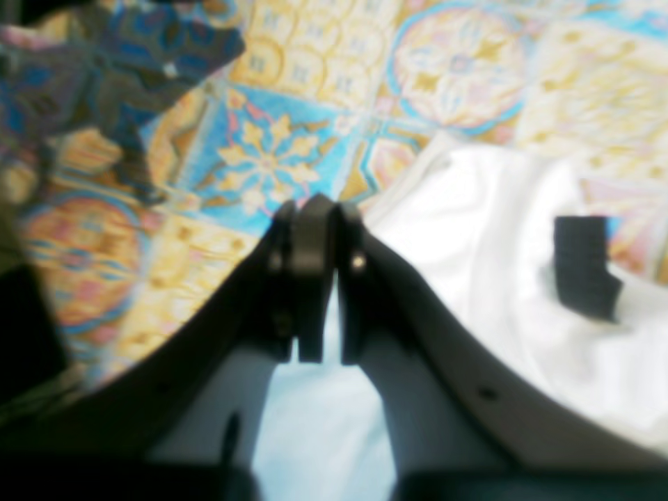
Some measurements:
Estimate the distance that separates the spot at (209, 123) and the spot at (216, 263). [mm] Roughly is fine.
79mm.
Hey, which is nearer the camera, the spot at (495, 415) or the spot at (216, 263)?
The spot at (495, 415).
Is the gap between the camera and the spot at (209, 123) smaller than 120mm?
No.
